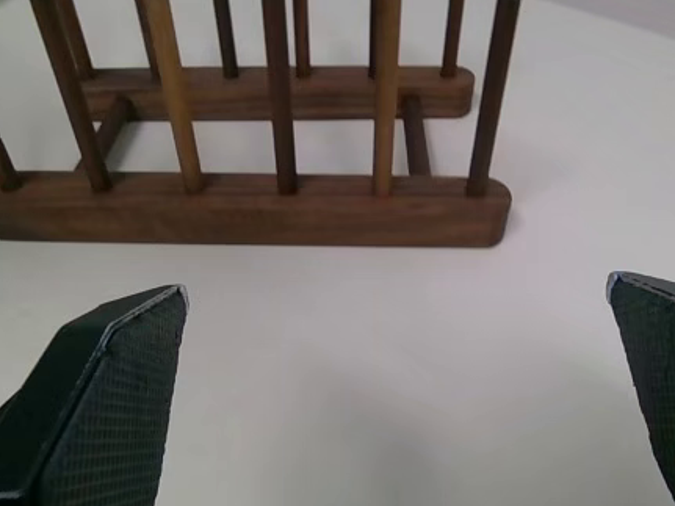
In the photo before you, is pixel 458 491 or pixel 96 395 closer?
pixel 96 395

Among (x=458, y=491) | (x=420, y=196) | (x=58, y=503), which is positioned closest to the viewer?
(x=58, y=503)

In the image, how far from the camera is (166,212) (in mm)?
248

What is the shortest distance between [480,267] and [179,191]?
0.404 ft

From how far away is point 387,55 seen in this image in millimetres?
202

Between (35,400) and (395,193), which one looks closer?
(35,400)

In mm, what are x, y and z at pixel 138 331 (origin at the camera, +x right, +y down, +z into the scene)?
(-26, 10, 81)

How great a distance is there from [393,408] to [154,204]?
4.97 inches

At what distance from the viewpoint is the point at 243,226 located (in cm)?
24.8

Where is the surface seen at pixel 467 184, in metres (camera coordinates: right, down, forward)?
(0.050, -0.026, 0.236)

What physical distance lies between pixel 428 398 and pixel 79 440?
5.50 inches

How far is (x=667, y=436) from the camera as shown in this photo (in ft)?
0.275

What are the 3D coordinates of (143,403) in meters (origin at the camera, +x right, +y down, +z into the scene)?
(-0.025, 0.020, 0.081)

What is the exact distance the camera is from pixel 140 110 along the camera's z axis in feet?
1.088

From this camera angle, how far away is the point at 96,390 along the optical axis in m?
0.068

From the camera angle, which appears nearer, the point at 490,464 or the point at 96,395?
the point at 96,395

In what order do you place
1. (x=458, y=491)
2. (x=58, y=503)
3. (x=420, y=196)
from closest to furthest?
(x=58, y=503), (x=458, y=491), (x=420, y=196)

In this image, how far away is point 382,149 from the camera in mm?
225

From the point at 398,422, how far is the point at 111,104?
0.752ft

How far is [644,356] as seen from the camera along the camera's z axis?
0.299ft

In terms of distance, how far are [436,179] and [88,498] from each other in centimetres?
20.0

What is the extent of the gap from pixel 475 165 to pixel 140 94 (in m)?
0.189

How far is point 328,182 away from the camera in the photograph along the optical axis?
0.248m
